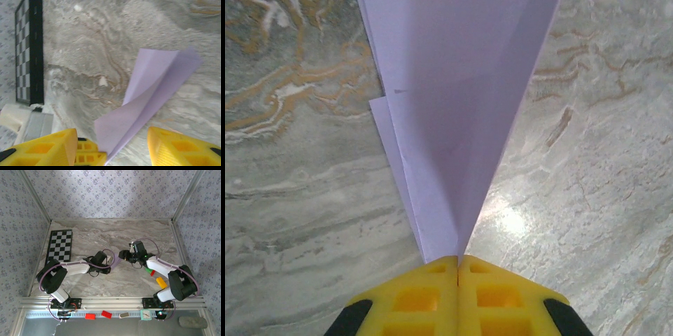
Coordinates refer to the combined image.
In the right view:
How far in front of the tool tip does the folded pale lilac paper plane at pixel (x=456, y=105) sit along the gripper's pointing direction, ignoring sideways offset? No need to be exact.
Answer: 0.05 m
